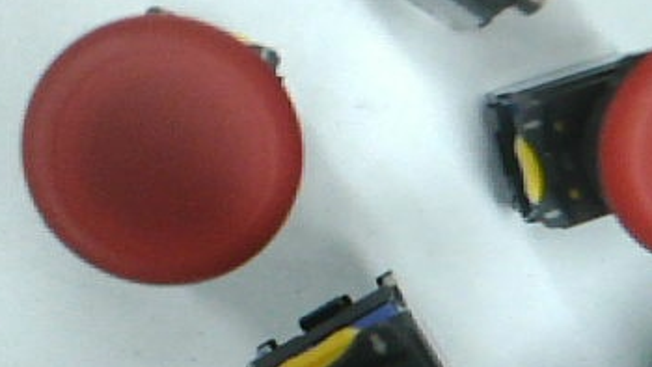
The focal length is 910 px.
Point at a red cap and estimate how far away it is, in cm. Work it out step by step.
Pixel: (161, 129)
Endpoints: (38, 87), (288, 212)
Apparent span = √((288 - 38)² + (212 - 87)²) = 280 px
Actual span ≈ 3.8 cm
Depth = focal length · actual span / apparent span = 910 · 3.8 / 280 = 12.3 cm
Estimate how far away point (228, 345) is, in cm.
21.1
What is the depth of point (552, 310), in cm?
22.5
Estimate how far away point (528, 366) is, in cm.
22.6
